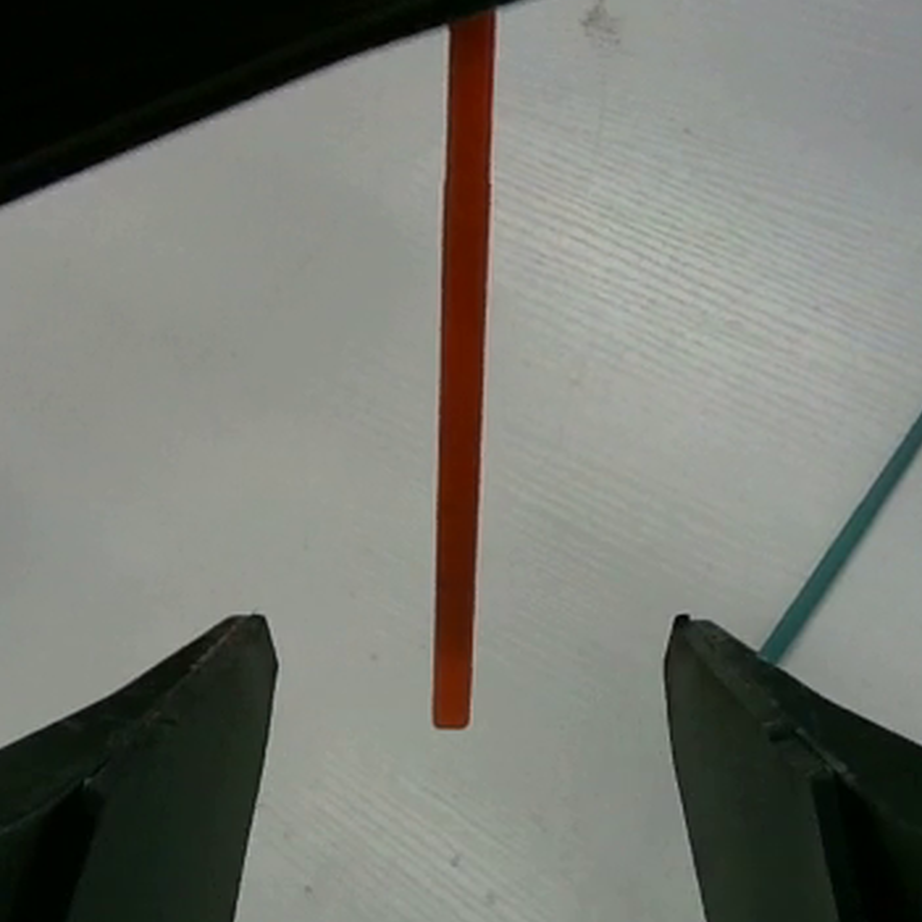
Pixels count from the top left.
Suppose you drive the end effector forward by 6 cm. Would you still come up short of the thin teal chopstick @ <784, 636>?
yes
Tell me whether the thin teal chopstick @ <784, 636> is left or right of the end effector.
right
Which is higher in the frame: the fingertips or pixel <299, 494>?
pixel <299, 494>
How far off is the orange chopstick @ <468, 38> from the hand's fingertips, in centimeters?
8.0
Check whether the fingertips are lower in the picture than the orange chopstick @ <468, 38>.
yes
